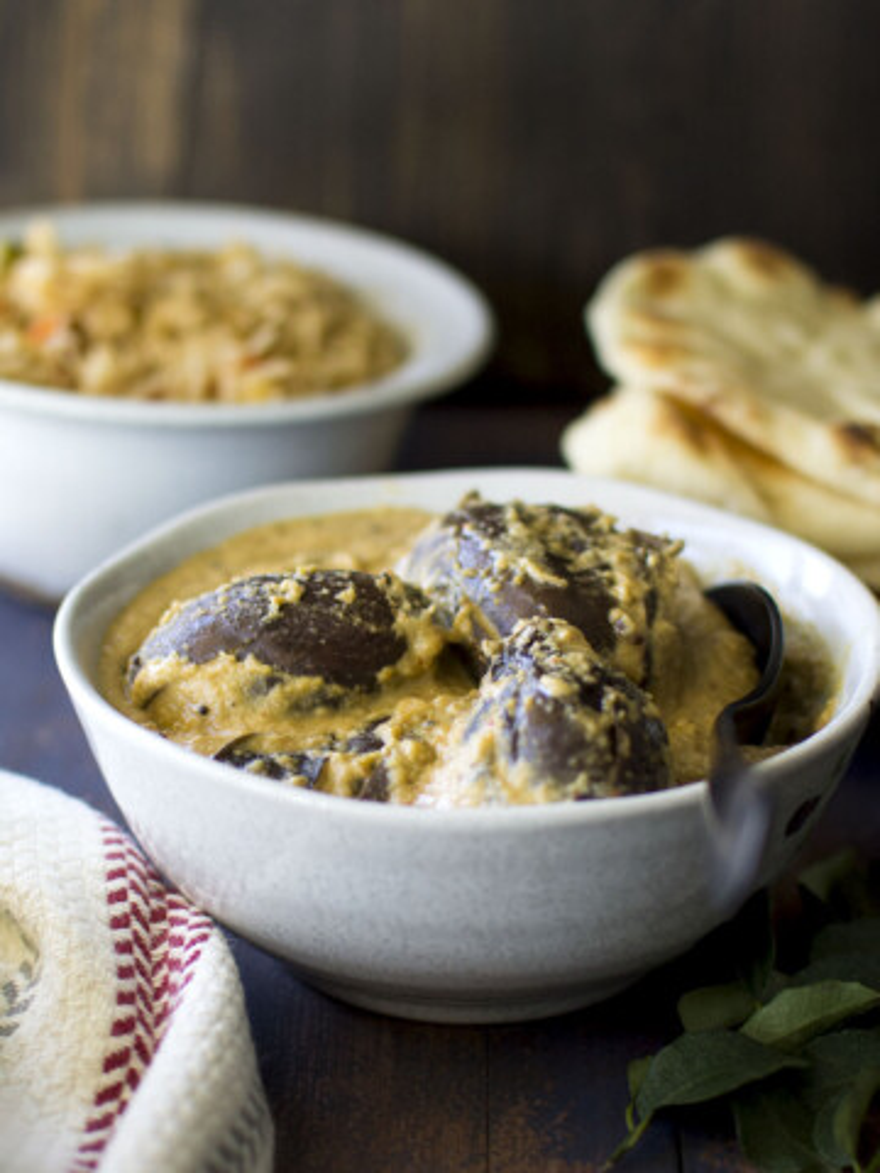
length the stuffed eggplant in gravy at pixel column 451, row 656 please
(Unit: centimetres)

16 centimetres.

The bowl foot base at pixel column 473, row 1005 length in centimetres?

7 centimetres.

